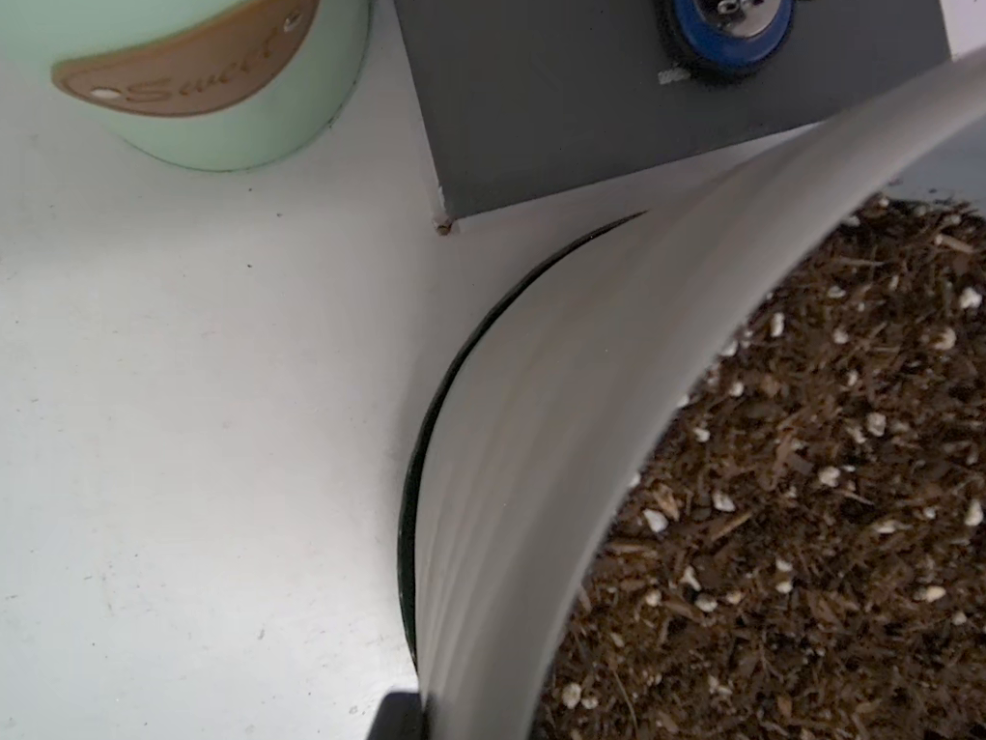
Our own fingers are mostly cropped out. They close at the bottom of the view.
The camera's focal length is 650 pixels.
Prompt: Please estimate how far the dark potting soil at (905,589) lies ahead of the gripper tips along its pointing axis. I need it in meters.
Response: 0.050 meters.

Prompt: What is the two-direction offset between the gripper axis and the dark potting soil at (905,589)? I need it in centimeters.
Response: 10.4 centimeters to the right, 2.6 centimeters down.

